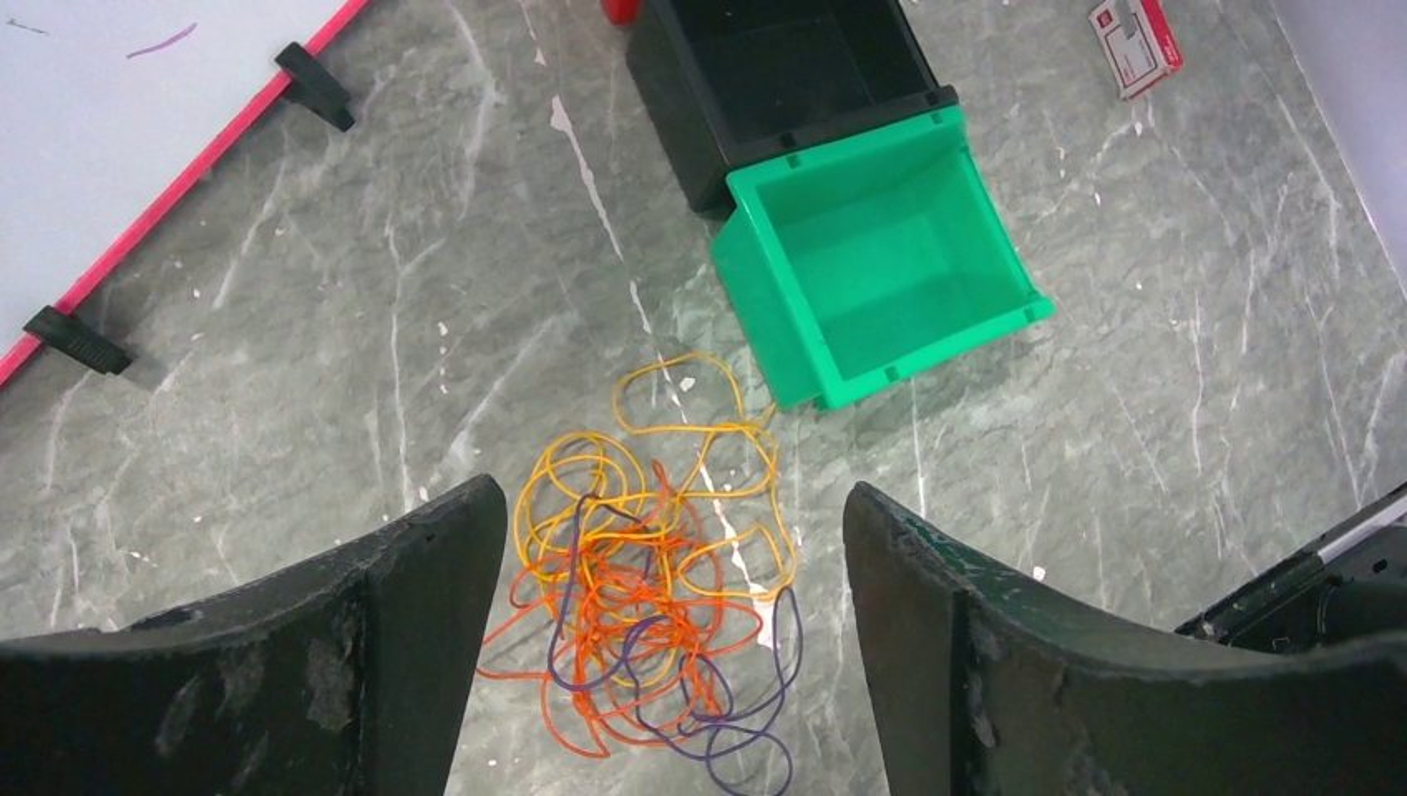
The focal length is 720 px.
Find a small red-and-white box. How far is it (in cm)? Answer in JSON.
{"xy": [1140, 50], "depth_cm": 49.6}
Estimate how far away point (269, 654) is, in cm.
6.8
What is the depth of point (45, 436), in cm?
30.7
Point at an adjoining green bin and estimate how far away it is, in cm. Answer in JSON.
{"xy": [871, 274], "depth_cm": 43.3}
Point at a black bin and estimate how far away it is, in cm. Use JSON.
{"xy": [769, 75], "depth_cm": 43.7}
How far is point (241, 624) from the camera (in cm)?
7.1
